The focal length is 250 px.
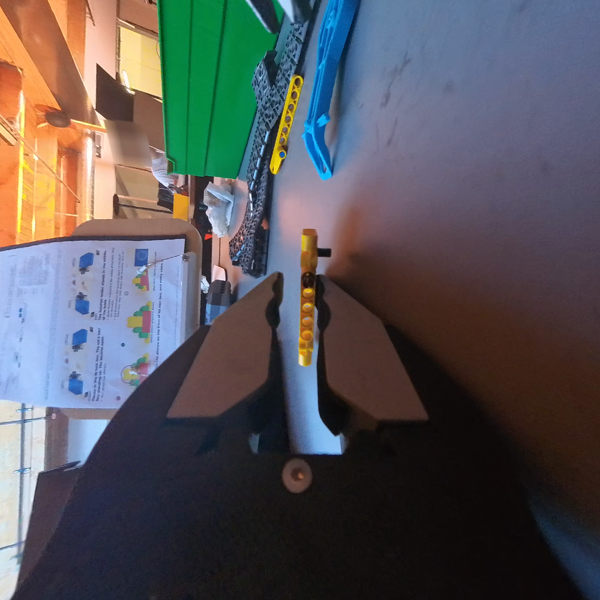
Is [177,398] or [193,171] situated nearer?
[177,398]

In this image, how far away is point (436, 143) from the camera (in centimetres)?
8.8

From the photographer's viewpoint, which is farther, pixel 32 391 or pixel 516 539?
pixel 32 391

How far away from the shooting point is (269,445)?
0.19 metres

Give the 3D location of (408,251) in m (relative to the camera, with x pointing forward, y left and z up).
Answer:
(0.097, -0.042, 0.019)

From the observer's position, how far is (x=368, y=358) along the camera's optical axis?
81 millimetres

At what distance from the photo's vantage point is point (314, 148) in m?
0.15

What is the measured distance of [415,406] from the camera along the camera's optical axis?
67 millimetres

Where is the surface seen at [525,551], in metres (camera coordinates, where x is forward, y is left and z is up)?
(0.044, -0.039, -0.044)

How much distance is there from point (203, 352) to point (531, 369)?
9.1 cm

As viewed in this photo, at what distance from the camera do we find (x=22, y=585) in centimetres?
4.1

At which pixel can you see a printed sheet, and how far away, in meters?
(94, 321), 0.427 meters

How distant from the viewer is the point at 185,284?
1.345 feet

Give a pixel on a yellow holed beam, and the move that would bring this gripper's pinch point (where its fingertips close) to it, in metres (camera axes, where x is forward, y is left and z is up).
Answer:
(307, 311), offset (-0.022, -0.004, -0.021)

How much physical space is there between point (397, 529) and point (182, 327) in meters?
0.42

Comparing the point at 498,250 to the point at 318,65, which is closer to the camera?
the point at 498,250

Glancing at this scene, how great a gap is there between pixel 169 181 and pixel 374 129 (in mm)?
2492

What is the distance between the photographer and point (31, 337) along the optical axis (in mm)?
448

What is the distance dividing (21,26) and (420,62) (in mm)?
6602
